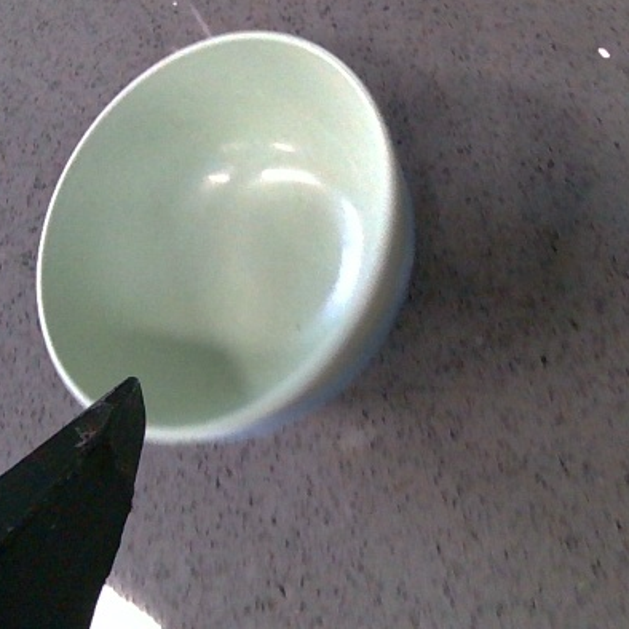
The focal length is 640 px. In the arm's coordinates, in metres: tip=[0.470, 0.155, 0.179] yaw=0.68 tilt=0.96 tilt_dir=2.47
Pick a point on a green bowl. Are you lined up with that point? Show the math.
Green bowl: at (211, 230)
Where the gripper would land if lowered straight down: (471, 470)
Offset right in the picture ~ -0.103 m
Offset up in the picture ~ 0.099 m
Picture right, in the arm's axes = (cos(yaw), sin(yaw)) = (cos(0.68), sin(0.68)) = (0.778, 0.629)
Picture up, in the arm's axes = (-sin(yaw), cos(yaw)) = (-0.629, 0.778)
Move = offset right * picture right + offset up * picture up = -0.103 * (0.778, 0.629) + 0.099 * (-0.629, 0.778) = (-0.142, 0.012) m
Goal = tip + move = (0.470, 0.155) + (-0.142, 0.012) = (0.328, 0.167) m
Length of the move = sqrt((-0.142)**2 + 0.012**2) = 0.143 m
Lined up (within 0.02 m)? 0.143 >= 0.02, so no
